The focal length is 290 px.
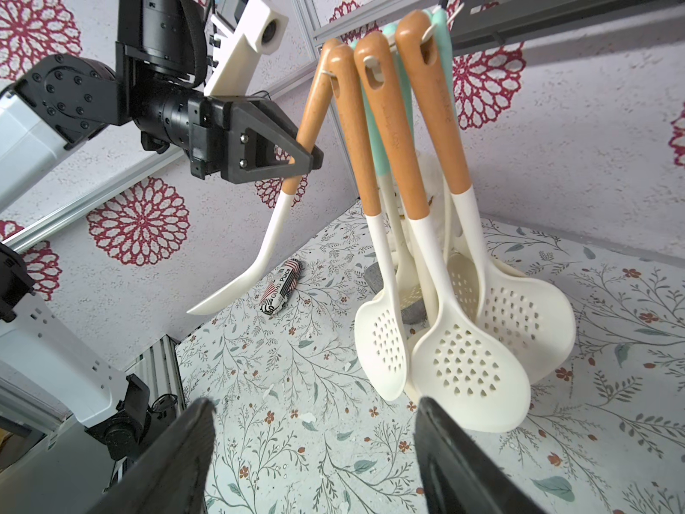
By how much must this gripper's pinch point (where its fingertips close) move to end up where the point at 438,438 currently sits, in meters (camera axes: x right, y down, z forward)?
(0.035, -0.002, -0.012)

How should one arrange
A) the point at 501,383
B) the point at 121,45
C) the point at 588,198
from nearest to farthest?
the point at 121,45 → the point at 501,383 → the point at 588,198

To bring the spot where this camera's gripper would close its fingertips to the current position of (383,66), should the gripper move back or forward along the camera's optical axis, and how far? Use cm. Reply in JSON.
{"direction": "forward", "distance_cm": 8.5}

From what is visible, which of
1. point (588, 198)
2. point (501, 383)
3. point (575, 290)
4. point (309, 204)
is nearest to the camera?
point (501, 383)

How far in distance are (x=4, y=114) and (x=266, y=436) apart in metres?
0.484

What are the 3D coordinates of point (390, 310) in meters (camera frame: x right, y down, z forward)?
(0.054, 0.057, 0.344)

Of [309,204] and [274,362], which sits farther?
[309,204]

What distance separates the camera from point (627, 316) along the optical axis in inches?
16.81

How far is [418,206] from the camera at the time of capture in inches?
9.22

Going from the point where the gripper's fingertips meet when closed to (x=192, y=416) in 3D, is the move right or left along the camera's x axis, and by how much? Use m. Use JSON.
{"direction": "left", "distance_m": 0.034}

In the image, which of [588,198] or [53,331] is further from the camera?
[588,198]

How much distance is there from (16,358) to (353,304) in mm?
503

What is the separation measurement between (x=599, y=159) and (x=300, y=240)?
69.8 cm

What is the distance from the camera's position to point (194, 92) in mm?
246

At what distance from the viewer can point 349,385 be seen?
48.1 centimetres

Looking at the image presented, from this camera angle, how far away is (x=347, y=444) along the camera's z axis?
1.365 feet

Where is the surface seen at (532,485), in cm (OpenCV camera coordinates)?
(20.1, 22.8, 33.4)

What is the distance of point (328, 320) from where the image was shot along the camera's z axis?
0.595 metres

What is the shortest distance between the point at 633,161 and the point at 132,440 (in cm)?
83.7

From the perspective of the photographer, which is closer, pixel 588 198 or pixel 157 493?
pixel 157 493

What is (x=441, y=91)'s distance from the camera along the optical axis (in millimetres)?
197

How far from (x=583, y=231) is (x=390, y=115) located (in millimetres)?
548

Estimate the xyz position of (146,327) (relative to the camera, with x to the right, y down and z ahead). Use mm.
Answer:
(-524, 173, 719)

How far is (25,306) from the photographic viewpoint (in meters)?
0.307

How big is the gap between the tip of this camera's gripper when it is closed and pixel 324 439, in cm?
39.2

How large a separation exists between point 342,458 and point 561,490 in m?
0.242

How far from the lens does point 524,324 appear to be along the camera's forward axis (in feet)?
1.122
